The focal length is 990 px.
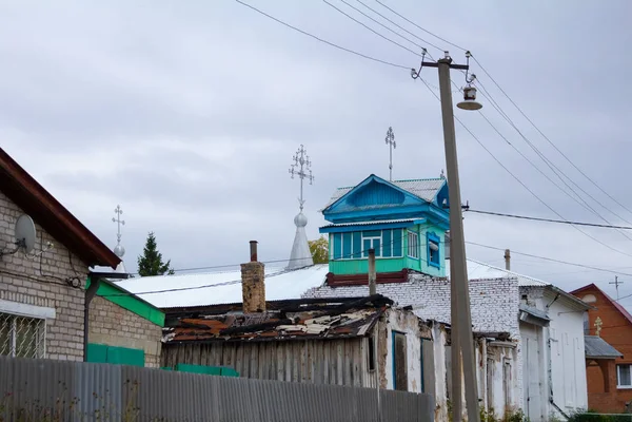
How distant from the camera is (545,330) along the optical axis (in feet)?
121

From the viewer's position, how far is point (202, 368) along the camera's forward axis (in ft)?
63.5

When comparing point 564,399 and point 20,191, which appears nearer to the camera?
point 20,191

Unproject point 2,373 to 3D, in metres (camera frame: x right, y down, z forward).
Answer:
(-2.81, 1.46, 8.85)

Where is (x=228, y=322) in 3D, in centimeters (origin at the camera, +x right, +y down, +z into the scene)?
(-207, 262, 2327)

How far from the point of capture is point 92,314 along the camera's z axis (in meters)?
15.9

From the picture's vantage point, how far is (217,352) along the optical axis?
2167 cm

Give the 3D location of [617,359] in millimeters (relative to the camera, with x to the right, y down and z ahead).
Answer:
(15959, 7826, 52250)

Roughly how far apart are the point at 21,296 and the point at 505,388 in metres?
21.5

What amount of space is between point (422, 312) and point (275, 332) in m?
14.5

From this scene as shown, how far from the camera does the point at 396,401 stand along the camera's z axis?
59.5 feet

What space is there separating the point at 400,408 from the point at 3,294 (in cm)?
824

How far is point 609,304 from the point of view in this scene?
54125 millimetres

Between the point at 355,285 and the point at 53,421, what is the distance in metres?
27.4

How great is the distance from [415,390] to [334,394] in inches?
313

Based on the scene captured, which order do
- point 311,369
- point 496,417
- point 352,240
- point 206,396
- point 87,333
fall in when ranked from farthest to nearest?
1. point 352,240
2. point 496,417
3. point 311,369
4. point 87,333
5. point 206,396

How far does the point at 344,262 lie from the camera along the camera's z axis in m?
37.9

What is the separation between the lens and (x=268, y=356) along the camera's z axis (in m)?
21.1

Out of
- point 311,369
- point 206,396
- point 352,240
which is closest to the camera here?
point 206,396

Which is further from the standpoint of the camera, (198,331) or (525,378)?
(525,378)

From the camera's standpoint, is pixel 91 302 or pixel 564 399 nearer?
pixel 91 302

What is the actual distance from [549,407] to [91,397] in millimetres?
28954

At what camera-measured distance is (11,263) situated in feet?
43.1
